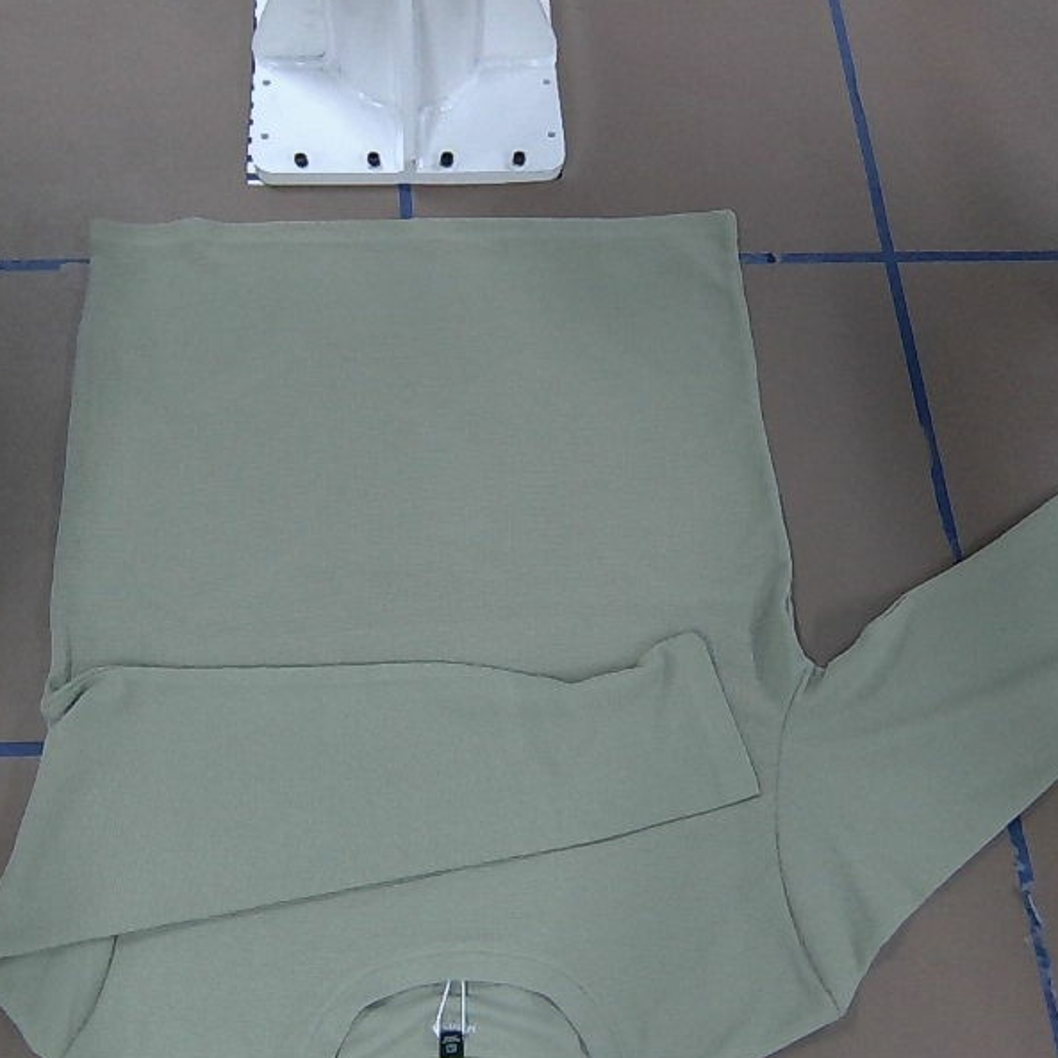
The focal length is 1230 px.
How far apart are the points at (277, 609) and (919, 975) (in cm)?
48.9
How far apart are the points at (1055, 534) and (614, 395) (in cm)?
34.5
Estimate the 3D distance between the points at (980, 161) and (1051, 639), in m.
0.449
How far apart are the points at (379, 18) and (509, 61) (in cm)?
15.6
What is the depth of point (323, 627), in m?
0.865
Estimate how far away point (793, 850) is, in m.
0.809
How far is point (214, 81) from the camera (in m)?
1.070
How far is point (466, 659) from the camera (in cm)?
85.5
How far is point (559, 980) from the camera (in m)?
0.769
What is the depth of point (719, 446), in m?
0.935
